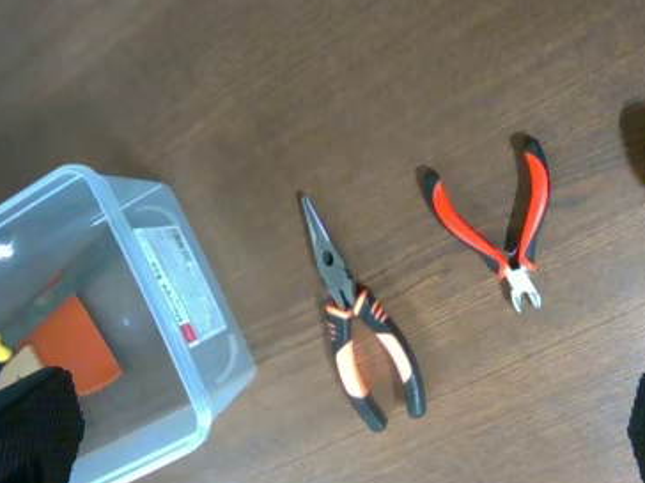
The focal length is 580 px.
fingertip distance (the red-handled pliers seen at (511,262)) ... 29 cm
